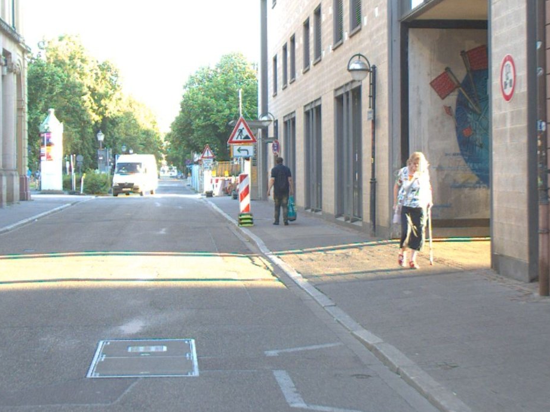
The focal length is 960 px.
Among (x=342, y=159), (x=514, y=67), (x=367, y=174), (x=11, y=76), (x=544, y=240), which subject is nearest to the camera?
(x=544, y=240)

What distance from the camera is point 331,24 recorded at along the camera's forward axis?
26399 mm

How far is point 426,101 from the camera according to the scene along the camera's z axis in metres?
19.4

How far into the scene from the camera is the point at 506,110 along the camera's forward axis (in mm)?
12701

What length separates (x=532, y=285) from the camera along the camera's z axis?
11.6 m

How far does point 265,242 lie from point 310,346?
1195 centimetres

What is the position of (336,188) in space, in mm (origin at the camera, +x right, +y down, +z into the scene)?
(1649, -444, 25957)

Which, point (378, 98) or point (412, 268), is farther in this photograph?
point (378, 98)

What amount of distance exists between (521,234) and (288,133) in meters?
24.3

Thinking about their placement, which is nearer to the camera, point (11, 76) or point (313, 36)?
point (313, 36)

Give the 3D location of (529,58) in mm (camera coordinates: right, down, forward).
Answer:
(3122, -1723, 11789)

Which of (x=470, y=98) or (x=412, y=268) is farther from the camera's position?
(x=470, y=98)

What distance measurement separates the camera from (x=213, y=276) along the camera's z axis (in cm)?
1442

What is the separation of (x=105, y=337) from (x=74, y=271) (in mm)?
6321

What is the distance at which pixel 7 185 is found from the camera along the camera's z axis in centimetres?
3958

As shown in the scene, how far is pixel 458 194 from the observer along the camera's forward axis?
769 inches

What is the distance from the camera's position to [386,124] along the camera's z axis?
781 inches

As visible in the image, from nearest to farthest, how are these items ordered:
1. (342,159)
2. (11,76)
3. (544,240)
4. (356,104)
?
(544,240) < (356,104) < (342,159) < (11,76)

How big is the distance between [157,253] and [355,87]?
23.6 feet

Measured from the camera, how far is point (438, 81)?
1940cm

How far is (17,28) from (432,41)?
30.5 meters

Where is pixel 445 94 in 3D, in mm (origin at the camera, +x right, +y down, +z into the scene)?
(3432, -2151, 19435)

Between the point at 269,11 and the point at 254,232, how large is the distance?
21308 millimetres
